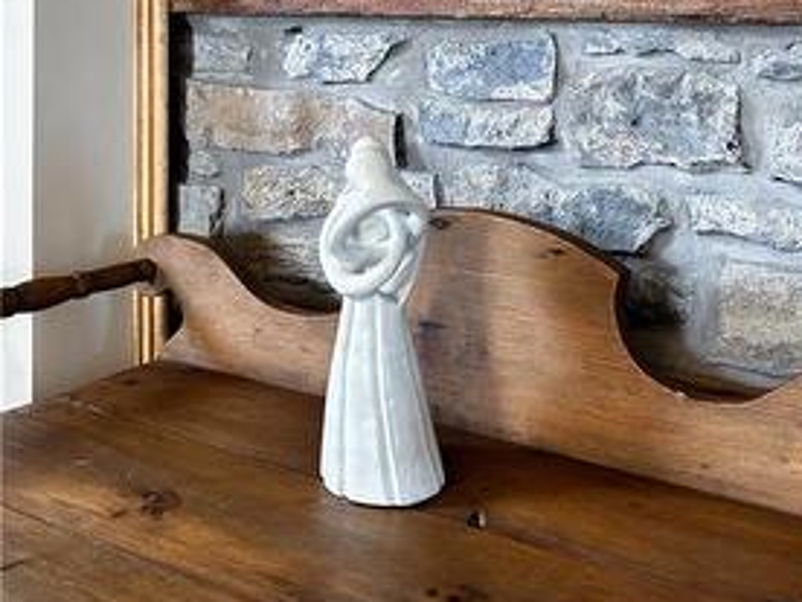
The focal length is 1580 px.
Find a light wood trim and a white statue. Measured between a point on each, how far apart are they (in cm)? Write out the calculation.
Light wood trim: pixel (579, 376), depth ≈ 145.3 cm
White statue: pixel (376, 341), depth ≈ 137.0 cm
Difference in the image plane ≈ 18.4 cm
Depth difference = 145.3 - 137.0 = 8.3 cm
Straight-line distance = √(difference in the image plane² + depth difference²) = √(18.4² + 8.3²) = 20.2 cm
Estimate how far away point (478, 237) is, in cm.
151.6
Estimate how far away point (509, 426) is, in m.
1.495
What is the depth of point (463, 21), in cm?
158.9
